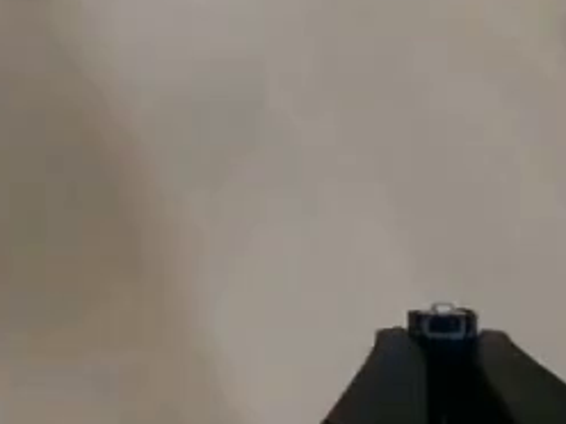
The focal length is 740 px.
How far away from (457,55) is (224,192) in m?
0.062

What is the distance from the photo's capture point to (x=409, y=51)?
173mm

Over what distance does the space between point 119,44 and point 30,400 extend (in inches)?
3.36

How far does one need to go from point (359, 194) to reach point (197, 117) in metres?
0.043

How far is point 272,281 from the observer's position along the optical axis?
0.527ft

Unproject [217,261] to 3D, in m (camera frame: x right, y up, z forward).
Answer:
(-0.013, -0.011, 0.164)

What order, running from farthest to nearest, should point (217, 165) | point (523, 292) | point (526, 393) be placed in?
point (217, 165) > point (523, 292) > point (526, 393)

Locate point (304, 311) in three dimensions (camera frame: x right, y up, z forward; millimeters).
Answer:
(5, -21, 157)

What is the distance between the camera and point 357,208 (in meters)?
0.162

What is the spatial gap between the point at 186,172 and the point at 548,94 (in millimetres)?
84

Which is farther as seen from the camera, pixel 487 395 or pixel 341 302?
pixel 341 302

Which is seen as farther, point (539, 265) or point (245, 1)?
point (245, 1)

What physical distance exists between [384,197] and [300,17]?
2.01 inches

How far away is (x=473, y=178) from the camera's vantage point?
16.0 centimetres

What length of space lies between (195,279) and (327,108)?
1.92 inches

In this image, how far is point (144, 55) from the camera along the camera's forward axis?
0.186 m

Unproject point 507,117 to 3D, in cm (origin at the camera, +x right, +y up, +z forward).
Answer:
(5.1, 2.1, 16.3)

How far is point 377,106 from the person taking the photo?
0.557 feet

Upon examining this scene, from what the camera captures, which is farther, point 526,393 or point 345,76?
point 345,76

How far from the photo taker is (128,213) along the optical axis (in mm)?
172

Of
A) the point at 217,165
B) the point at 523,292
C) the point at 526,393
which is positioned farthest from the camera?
the point at 217,165

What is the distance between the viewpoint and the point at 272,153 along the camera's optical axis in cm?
17.1

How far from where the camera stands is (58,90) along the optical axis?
18.7 centimetres
